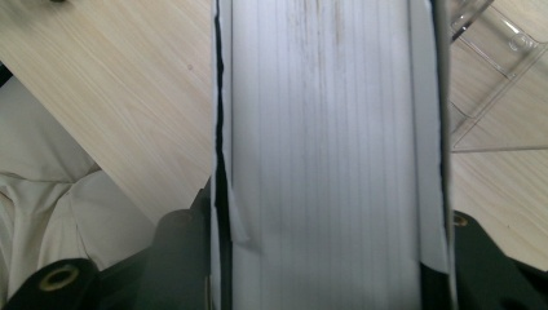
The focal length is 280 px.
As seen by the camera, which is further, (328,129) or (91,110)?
(91,110)

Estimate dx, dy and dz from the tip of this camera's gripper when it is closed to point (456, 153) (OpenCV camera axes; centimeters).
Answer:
(17.3, -0.8, 16.5)

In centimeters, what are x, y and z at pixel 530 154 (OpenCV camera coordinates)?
(25.0, 0.0, 27.1)

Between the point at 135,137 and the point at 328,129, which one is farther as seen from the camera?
the point at 135,137

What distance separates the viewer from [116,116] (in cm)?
31.2

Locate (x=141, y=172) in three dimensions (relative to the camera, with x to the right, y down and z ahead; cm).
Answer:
(-14.5, 2.0, 30.7)

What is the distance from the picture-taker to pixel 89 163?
1.449 ft

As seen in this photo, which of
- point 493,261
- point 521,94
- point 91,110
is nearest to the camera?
point 493,261

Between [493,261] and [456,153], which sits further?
[456,153]

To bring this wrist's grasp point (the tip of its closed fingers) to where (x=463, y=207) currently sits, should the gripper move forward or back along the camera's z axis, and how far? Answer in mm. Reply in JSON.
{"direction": "forward", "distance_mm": 163}

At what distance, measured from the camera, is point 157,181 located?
1.001ft

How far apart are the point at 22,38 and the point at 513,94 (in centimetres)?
53.8

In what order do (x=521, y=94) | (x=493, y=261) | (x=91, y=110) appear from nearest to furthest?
(x=493, y=261), (x=521, y=94), (x=91, y=110)

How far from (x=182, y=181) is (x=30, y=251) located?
25.6cm

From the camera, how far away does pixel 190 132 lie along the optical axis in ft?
0.995

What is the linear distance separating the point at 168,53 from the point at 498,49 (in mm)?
340

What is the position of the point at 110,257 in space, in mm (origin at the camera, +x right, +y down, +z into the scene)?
(-210, 133, 360)

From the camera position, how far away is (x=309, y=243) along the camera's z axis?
0.216 ft

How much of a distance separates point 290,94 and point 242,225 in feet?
0.109

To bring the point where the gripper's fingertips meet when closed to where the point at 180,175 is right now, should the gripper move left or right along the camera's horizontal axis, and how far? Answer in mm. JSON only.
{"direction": "left", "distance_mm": 109}

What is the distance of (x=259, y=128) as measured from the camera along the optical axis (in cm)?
6.7

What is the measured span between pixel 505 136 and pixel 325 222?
0.303 m

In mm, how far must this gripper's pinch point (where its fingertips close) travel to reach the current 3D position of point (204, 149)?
206

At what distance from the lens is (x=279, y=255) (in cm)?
6.6

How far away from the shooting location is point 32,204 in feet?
1.275

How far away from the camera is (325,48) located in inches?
2.63
